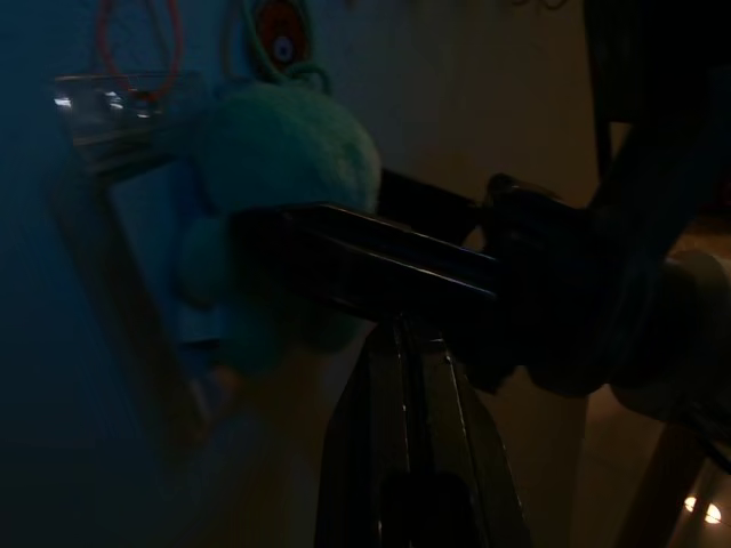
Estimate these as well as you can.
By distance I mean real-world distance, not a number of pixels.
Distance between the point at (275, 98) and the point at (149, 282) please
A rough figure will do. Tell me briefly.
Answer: About 7 cm apart.
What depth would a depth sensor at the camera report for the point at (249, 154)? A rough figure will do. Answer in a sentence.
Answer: The camera is 13 cm from the point at (249, 154).
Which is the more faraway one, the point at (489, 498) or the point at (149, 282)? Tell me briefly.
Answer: The point at (149, 282).
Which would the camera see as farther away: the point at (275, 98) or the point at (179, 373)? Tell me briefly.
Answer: The point at (179, 373), by depth.
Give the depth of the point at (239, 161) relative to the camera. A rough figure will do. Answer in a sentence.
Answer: I'd estimate 14 cm.
